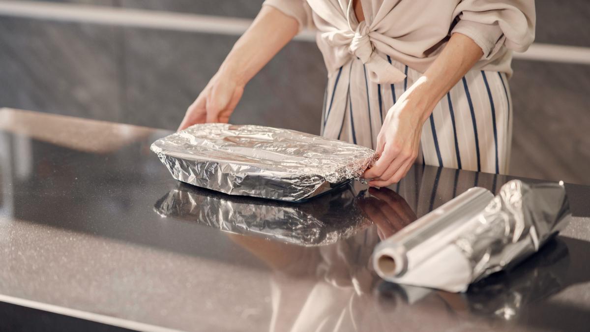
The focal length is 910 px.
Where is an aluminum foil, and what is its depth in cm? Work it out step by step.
Location: (260, 161)
Edges: (151, 148), (368, 166)
Size in the image = √((368 - 151)² + (166 - 148)²) = 218 px
True size ≈ 34.0 cm
Distance from the camera = focal length × true size / size in the image = 910 × 34.0 / 218 = 141.9 cm
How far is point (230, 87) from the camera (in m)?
1.780
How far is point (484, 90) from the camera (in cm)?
170.2
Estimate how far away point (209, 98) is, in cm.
177.2
